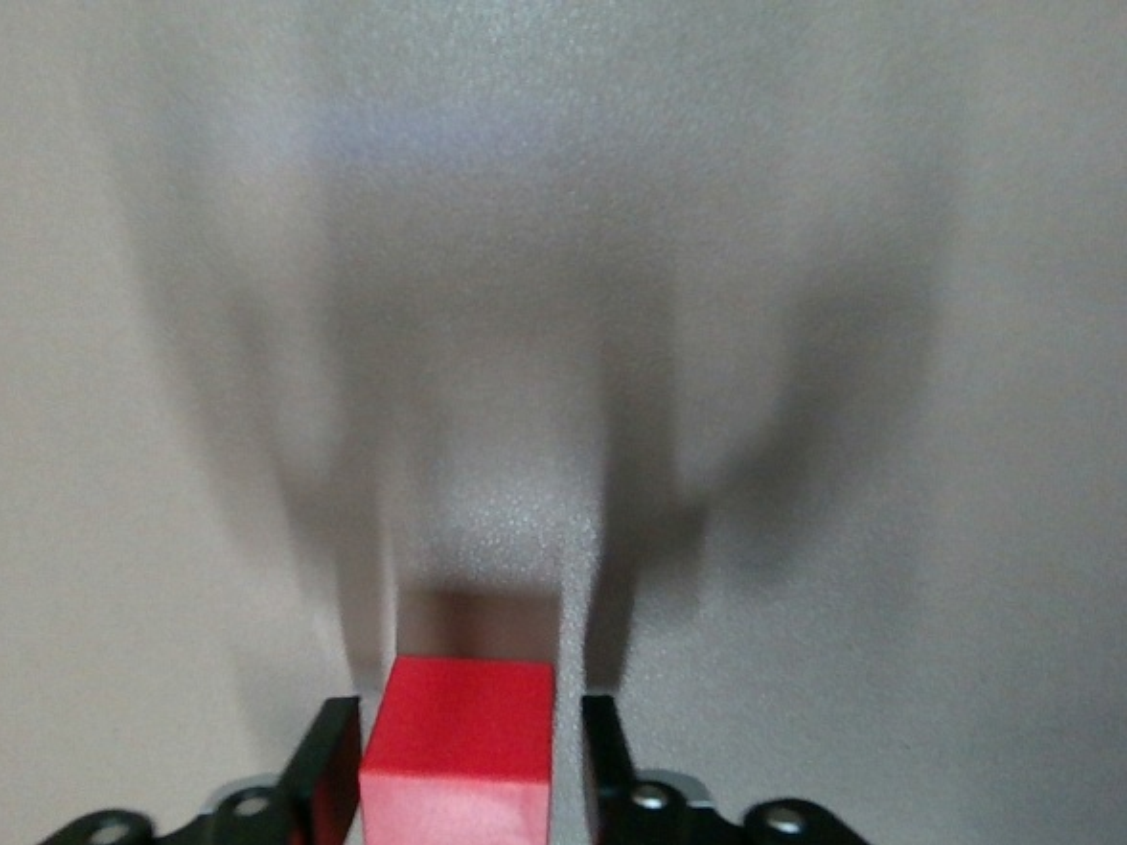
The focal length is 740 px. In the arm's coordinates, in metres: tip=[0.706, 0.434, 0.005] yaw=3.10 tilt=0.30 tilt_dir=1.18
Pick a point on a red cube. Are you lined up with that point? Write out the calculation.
Red cube: pixel (457, 771)
Going straight down, the gripper lands at: (469, 733)
Error right in the image ~ 0.003 m
Error up in the image ~ 0.020 m (as if seen from straight overhead; perspective puts the point's pixel below the landing spot)
Image right, in the arm's axes = (cos(yaw), sin(yaw)) = (cos(3.10), sin(3.10)) = (-0.999, 0.042)
Image up, in the arm's axes = (-sin(yaw), cos(yaw)) = (-0.042, -0.999)
Move = error right * image right + error up * image up = 0.003 * (-0.999, 0.042) + 0.020 * (-0.042, -0.999) = (-0.004, -0.020) m
Target = tip + move = (0.706, 0.434) + (-0.004, -0.020) = (0.702, 0.414) m
Length of the move = sqrt((-0.004)**2 + (-0.020)**2) = 0.02040 m
Lined up (within 0.02 m)? 0.02040 >= 0.02, so no
